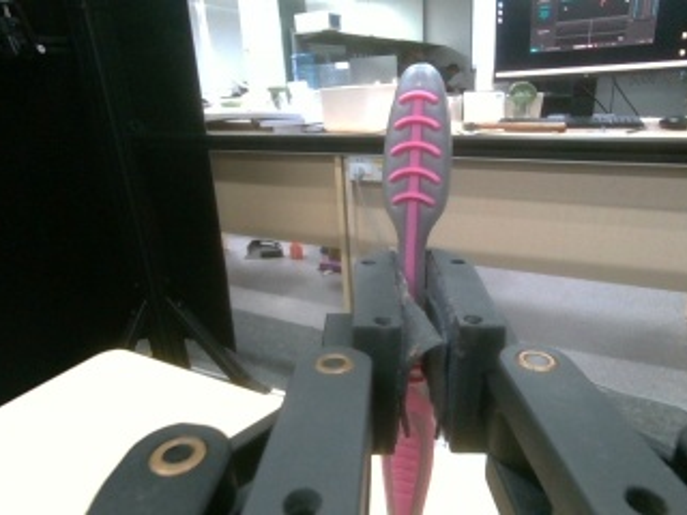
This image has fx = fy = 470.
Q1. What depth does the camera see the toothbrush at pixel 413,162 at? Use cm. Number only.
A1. 10.4

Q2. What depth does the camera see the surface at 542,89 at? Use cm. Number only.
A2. 162.3

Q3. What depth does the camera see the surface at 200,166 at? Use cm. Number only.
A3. 123.7

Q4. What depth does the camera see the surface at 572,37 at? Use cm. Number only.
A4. 144.3

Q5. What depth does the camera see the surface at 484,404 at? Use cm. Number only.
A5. 7.8

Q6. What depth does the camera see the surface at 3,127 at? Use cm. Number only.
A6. 112.4

